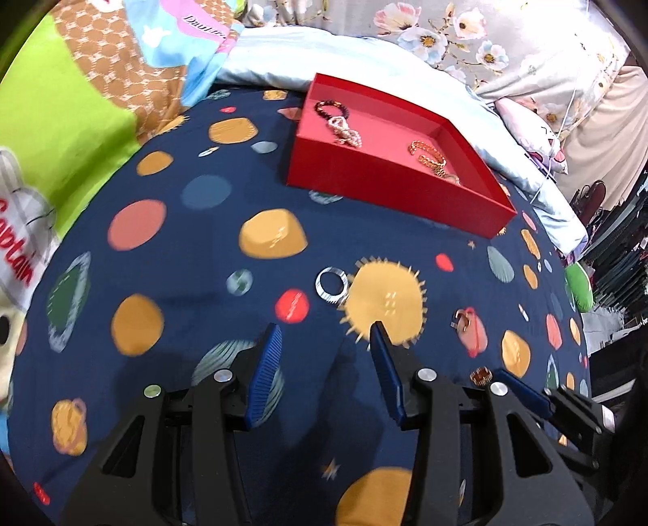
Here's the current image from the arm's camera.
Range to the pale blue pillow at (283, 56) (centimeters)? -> 35.4 centimeters.
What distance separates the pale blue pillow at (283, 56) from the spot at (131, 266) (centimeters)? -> 46.4 centimeters.
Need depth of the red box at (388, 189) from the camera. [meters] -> 0.200 meters.
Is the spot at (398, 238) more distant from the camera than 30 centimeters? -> No.
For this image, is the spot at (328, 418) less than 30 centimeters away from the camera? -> Yes.
